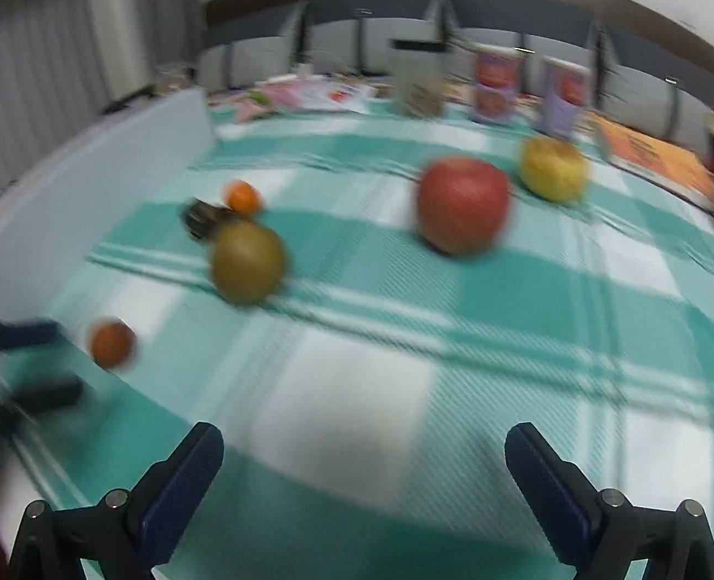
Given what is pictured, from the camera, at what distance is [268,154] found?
367 millimetres

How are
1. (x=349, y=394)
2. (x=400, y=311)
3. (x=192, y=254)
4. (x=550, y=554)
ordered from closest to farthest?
(x=550, y=554) → (x=349, y=394) → (x=400, y=311) → (x=192, y=254)

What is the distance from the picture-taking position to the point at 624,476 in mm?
99

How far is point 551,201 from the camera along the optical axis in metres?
0.254

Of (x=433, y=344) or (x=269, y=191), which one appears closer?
(x=433, y=344)

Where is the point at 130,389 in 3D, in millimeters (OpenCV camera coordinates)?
(-128, 52, 154)

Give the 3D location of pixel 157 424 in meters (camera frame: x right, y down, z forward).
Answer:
(-0.100, 0.064, 0.138)

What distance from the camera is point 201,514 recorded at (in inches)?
4.22

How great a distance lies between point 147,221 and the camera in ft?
0.957

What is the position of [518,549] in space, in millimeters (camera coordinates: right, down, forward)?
(62, 96, 89)

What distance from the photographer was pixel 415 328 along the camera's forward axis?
0.558 ft

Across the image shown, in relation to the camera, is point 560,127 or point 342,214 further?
point 560,127

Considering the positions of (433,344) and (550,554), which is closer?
(550,554)

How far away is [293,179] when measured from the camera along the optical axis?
305mm

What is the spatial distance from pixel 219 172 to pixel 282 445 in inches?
12.69

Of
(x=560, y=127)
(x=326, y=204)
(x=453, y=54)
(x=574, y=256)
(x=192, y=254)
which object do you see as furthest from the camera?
(x=453, y=54)

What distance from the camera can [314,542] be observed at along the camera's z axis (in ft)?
0.328

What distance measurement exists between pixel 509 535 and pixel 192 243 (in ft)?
0.910

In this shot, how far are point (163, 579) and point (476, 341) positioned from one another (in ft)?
0.613

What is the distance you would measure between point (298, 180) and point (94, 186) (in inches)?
8.69

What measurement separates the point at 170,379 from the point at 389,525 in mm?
131

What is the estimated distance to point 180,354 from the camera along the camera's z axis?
169 millimetres

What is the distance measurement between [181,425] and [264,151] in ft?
1.095
